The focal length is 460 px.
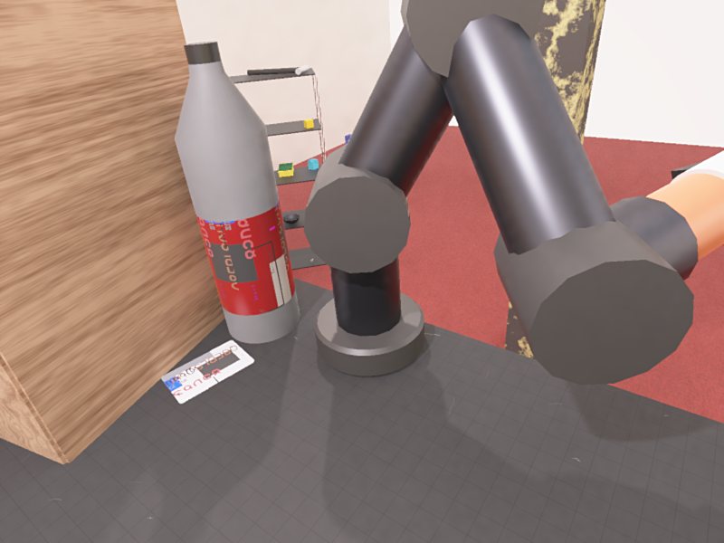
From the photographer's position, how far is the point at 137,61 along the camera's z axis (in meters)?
0.42

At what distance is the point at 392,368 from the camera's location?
472mm

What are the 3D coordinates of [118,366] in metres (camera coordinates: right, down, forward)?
(-0.235, 0.092, 0.446)

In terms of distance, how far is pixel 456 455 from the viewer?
15.27 inches

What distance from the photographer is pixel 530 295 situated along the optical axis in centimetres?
28.0

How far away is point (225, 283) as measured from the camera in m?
0.50

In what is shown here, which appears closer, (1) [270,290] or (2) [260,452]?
(2) [260,452]

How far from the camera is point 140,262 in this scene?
45.4 cm

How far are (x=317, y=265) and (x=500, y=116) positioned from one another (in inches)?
91.64

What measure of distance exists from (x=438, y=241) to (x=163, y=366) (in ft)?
7.77

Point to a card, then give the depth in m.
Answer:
(206,371), 0.502 m

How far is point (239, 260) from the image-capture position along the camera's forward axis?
48.2 cm

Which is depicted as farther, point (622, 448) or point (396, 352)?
point (396, 352)

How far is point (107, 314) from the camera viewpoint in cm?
42.7

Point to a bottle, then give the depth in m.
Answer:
[235, 200], 0.450 m

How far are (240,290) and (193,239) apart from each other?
8.1 cm

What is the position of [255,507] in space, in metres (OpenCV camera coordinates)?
(-0.083, 0.184, 0.362)

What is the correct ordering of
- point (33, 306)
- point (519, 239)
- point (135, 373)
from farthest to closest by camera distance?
1. point (135, 373)
2. point (33, 306)
3. point (519, 239)

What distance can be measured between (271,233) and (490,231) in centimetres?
249.1
